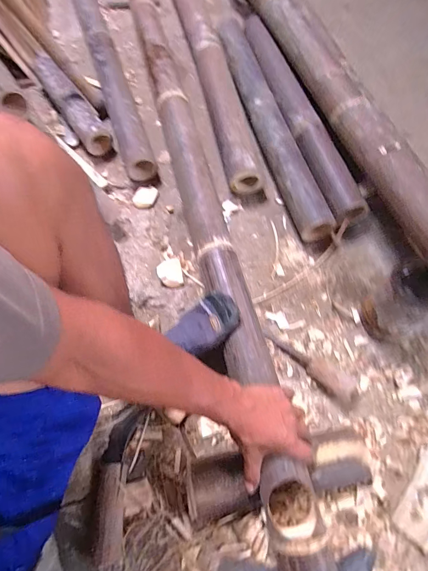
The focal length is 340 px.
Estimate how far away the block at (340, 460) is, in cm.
52.5
